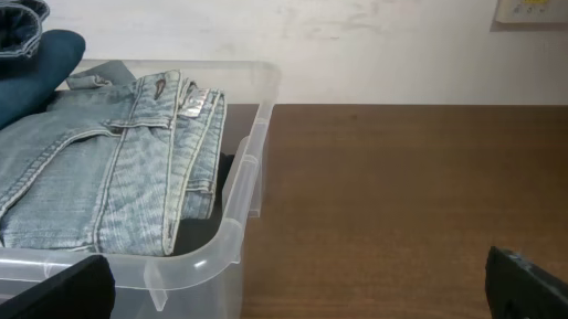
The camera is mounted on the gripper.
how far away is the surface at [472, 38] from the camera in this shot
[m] approx. 0.571 m
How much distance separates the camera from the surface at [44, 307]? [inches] approx. 2.6 in
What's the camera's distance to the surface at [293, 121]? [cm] approx. 57.5 cm
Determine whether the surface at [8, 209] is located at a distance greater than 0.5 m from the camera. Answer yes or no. no
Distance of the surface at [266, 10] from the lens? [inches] approx. 21.9 in
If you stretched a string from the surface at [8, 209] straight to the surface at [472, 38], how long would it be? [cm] approx. 63.4 cm
